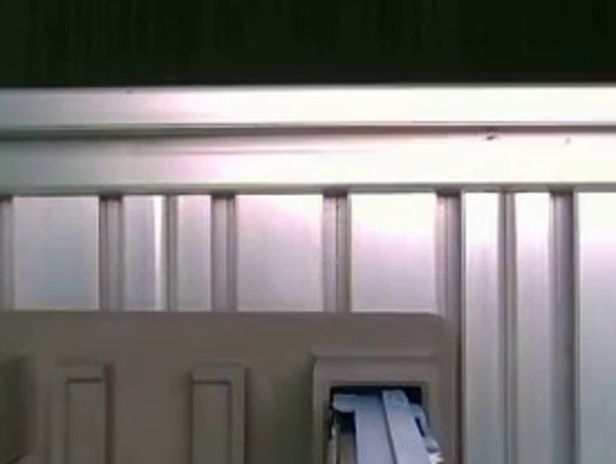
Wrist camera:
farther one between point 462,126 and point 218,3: point 218,3
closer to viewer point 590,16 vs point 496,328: point 496,328
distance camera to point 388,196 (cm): 31
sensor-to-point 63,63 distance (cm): 112
